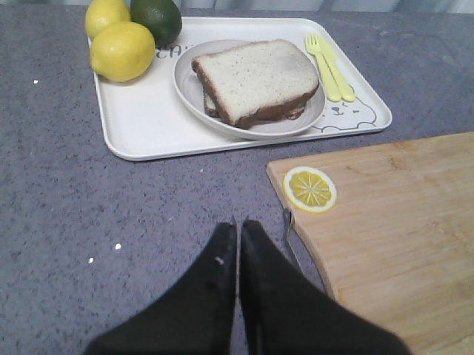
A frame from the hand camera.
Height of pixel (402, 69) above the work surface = 0 mm.
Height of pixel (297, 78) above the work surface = 59 mm.
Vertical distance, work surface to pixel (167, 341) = 243 mm.
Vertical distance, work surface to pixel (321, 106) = 31 mm.
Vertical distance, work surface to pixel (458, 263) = 18 mm.
